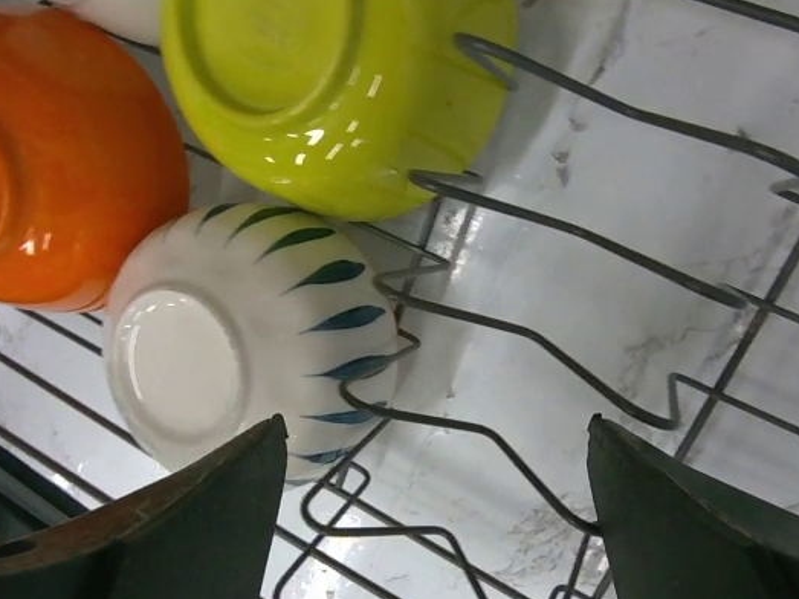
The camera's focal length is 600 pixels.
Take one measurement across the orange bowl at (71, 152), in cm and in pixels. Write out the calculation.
Actual size ≈ 10.7 cm
Edge pixels: (73, 17), (73, 309)
Apparent size = 309 - 17 = 292 px
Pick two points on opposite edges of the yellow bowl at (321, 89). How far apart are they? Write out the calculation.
Actual size ≈ 9.7 cm
Edge pixels: (179, 101), (503, 101)
Apparent size = 503 - 179 = 324 px
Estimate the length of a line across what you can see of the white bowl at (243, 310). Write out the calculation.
Actual size ≈ 9.7 cm
Edge pixels: (105, 327), (391, 353)
Apparent size = √((391 - 105)² + (353 - 327)²) = 287 px
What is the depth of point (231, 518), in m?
0.110
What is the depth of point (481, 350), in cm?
23.6
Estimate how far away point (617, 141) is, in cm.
20.2
